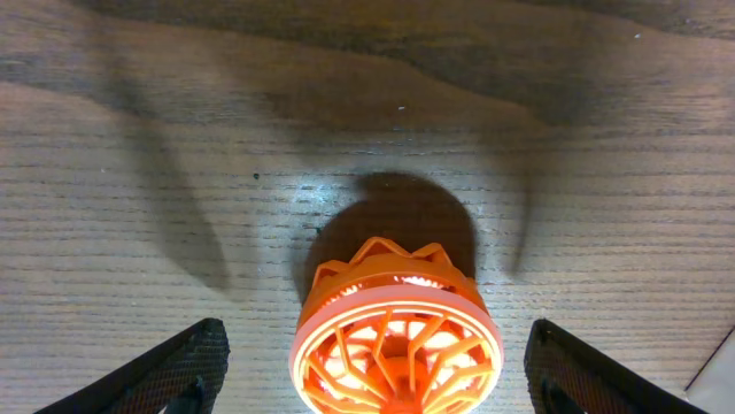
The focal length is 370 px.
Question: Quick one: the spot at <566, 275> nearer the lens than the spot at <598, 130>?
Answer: no

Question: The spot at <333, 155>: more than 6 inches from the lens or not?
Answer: no

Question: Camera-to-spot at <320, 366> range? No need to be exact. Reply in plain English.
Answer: Roughly 3 inches from the viewpoint.

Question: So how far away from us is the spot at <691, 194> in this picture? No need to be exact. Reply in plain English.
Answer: Its depth is about 4 inches.

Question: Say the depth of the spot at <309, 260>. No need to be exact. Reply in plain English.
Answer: That's 4 inches.

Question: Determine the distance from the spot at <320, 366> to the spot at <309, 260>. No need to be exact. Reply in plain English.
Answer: ~1 inch

